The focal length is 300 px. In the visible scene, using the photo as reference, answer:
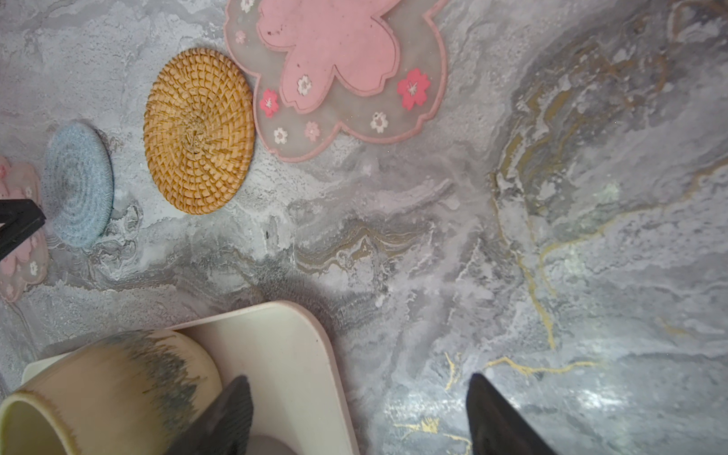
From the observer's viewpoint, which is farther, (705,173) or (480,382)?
(705,173)

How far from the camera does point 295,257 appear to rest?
7.52 inches

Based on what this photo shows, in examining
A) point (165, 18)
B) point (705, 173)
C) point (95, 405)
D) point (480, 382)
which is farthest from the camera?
point (165, 18)

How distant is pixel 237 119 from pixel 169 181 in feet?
0.25

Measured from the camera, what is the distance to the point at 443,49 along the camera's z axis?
0.15 meters

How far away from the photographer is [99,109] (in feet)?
0.84

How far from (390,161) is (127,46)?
0.796 feet

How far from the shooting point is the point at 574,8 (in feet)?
0.42

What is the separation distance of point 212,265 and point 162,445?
101mm

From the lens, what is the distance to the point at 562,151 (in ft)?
0.44

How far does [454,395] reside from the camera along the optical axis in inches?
6.31

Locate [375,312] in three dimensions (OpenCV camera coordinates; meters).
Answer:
(0.006, 0.045, 0.173)

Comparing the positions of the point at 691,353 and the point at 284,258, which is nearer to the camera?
the point at 691,353

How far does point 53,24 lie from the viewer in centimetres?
27.4

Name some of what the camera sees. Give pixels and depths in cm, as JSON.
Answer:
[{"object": "cream rectangular tray", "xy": [287, 344], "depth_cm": 19.4}, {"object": "beige-yellow handled mug", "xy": [110, 400], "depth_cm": 14.9}]

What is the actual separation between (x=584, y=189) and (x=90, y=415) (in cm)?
24.6

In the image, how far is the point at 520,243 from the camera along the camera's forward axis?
144 mm

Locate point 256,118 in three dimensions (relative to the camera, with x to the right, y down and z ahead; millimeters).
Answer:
(-70, -66, 193)
